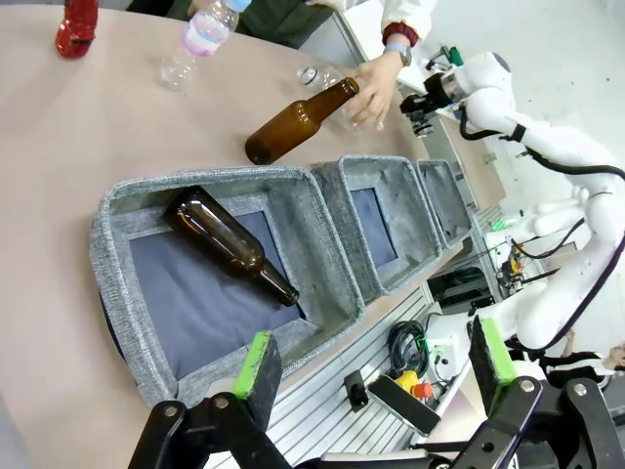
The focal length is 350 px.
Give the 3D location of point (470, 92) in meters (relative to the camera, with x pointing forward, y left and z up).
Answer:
(0.776, -0.396, 0.370)

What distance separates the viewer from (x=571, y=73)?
7.640 ft

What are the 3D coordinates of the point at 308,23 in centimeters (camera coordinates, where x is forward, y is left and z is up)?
(72.3, 1.0, 50.5)

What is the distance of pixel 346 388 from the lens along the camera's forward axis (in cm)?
71.2

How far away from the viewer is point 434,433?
79.3 centimetres

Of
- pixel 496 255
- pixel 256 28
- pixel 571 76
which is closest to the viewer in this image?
pixel 256 28

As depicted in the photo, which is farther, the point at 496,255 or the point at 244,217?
the point at 496,255

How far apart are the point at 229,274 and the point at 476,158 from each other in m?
2.179

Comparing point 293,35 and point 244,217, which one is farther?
point 293,35

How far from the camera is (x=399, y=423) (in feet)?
2.638

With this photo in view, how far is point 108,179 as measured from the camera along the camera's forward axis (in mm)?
346

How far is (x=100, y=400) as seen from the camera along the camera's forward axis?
271 millimetres

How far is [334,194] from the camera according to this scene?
0.512 meters

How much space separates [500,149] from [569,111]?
31.42 inches

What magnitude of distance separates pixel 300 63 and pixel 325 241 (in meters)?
0.463

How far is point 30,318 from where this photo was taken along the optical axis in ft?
0.807

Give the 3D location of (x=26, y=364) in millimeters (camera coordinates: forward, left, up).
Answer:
(229, 258, -113)

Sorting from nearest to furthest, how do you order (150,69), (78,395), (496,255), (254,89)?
(78,395) → (150,69) → (254,89) → (496,255)

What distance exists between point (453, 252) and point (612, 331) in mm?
3006

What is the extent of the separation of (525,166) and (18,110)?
3.499 m

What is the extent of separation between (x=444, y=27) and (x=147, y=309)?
3284mm

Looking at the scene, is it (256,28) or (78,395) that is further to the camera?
(256,28)

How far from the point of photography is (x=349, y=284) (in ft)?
1.517
